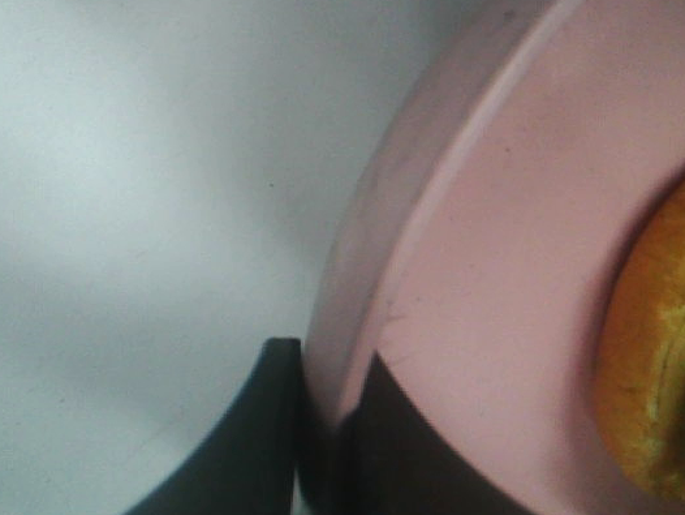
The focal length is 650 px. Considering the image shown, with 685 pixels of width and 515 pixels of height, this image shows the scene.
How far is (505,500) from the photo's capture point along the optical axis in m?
0.073

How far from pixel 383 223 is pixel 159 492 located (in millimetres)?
44

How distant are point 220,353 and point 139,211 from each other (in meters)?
0.063

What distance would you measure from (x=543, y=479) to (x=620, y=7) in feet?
0.350

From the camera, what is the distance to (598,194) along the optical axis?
0.472ft

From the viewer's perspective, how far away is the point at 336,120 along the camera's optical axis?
220 mm

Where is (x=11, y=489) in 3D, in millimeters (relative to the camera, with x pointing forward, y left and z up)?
(212, 106, -74)

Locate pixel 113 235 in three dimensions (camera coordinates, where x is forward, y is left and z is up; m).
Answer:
(0.196, 0.069, 0.007)

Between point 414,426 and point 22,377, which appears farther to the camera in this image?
point 22,377

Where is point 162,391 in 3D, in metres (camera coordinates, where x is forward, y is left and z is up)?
(0.227, 0.063, -0.046)

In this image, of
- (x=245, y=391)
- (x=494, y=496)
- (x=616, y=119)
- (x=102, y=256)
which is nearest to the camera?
(x=494, y=496)

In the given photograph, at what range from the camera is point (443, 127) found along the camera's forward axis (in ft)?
0.284

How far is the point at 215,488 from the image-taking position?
0.073 m

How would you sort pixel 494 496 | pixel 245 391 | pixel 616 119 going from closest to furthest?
pixel 494 496
pixel 245 391
pixel 616 119

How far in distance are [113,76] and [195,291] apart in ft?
0.248

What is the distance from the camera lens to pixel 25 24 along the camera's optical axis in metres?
0.162

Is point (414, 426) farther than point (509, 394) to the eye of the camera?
No

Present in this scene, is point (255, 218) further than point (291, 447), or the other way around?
point (255, 218)

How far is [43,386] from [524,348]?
5.73 inches

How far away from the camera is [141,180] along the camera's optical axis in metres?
0.193

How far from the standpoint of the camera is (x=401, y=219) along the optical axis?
87 millimetres

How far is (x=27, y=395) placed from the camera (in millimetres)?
202
